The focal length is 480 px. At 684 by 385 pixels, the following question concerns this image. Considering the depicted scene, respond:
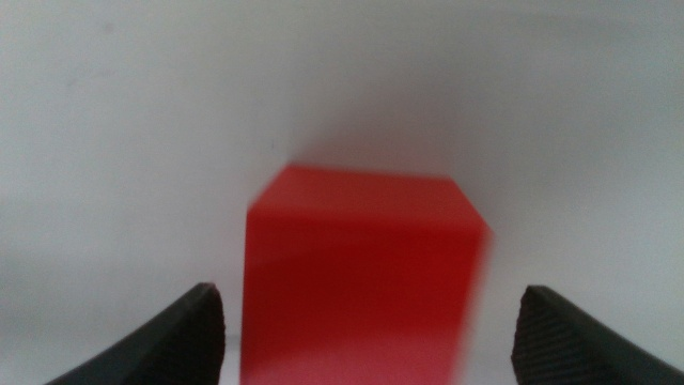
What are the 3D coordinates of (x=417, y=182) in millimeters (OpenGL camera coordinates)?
(25, 3, -158)

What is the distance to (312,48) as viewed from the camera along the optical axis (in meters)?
0.154

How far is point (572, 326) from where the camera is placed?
9.5 cm

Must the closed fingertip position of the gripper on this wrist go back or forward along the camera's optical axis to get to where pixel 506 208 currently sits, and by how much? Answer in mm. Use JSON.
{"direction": "forward", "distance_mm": 44}

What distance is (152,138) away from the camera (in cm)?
16.6

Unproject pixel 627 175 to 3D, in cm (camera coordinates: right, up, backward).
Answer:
(9.2, 0.5, -15.7)

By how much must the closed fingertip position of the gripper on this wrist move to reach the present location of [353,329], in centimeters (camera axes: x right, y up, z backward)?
(-0.4, -0.3, -0.2)

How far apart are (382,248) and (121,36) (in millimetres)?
111

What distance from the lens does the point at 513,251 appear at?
0.166 m

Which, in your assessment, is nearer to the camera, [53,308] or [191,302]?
[191,302]

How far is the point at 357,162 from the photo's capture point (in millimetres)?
163

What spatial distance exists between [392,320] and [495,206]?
64 millimetres

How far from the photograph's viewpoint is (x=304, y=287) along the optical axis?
118 millimetres

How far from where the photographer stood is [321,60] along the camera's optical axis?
0.507 ft

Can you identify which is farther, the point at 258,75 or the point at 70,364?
the point at 70,364

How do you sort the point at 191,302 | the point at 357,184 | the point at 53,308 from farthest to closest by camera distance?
the point at 53,308
the point at 357,184
the point at 191,302

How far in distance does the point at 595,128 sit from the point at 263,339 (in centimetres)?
11.9

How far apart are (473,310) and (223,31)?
0.127 m

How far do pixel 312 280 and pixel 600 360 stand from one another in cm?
6.2

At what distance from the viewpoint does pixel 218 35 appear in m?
0.155

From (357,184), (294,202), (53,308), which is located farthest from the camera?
(53,308)

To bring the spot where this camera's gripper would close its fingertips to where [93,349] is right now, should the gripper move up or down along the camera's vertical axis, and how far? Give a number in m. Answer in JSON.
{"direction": "down", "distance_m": 0.027}

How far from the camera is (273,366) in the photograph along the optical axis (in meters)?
0.124

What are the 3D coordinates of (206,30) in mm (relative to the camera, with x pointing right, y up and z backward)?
(-43, 51, -155)

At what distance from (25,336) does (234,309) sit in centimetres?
7.9

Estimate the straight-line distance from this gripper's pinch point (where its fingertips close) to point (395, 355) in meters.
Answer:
0.013

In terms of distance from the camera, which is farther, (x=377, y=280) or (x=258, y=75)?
(x=258, y=75)
